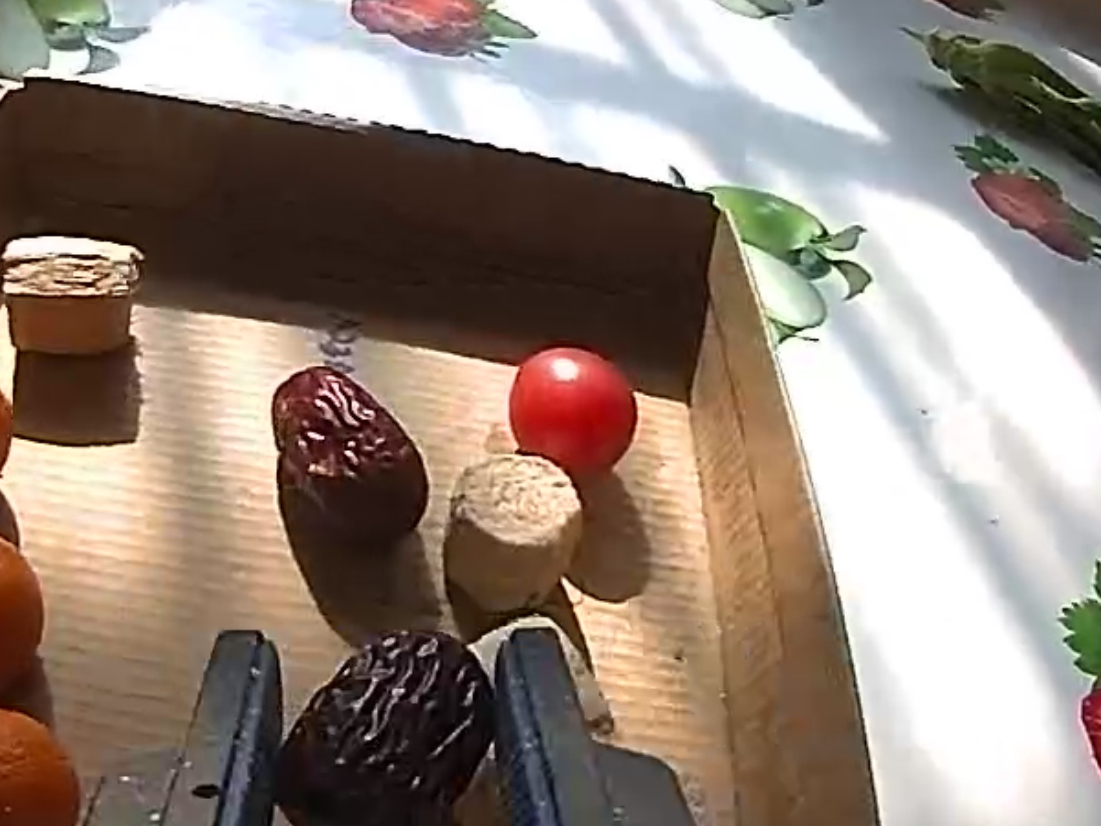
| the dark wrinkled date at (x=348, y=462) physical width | 1.0 in |
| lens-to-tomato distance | 9.9 in |
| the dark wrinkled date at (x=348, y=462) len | 1.7 in |
